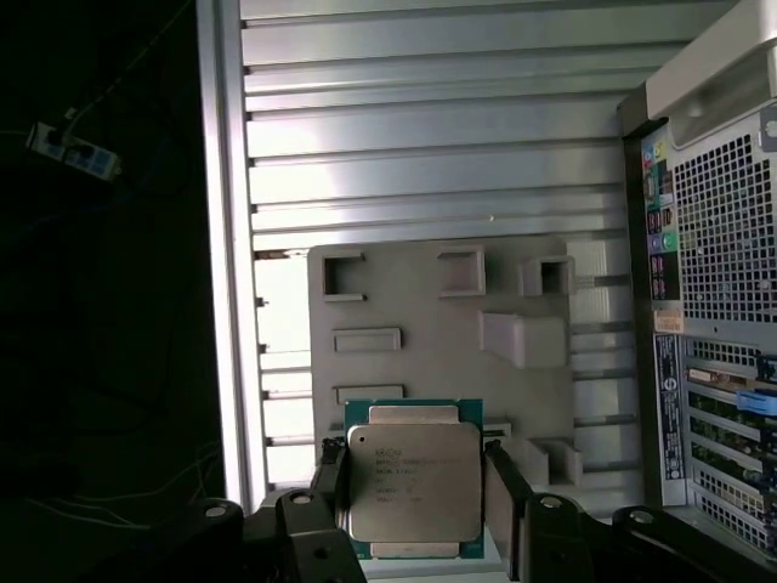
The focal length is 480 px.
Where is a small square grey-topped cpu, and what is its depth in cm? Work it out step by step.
Pixel: (417, 486)
Endpoints: (351, 484), (480, 482)
Span in pixels = √((480 − 351)² + (484 − 482)²) = 129 px
Real span ≈ 4.0 cm
Distance from the camera = focal length × real span / span in pixels = 480 × 4.0 / 129 = 14.9 cm
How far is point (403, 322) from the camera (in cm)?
39.9
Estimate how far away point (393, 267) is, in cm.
40.1
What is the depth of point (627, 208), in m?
0.388
